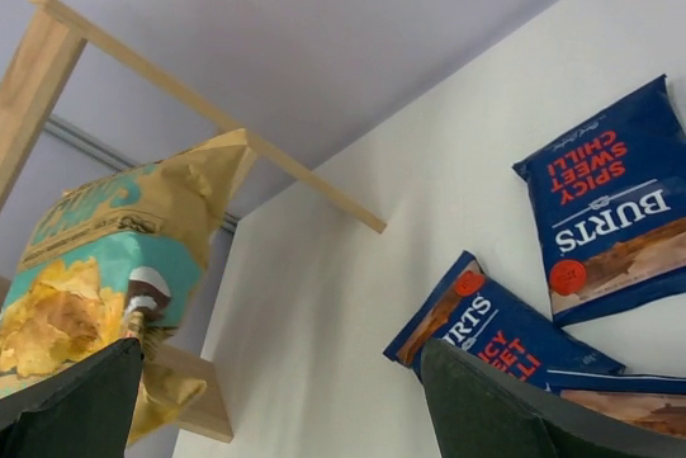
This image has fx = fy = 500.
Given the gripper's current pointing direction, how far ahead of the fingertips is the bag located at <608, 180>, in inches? 9.3 in
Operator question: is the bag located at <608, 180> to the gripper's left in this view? No
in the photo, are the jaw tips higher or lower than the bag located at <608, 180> Lower
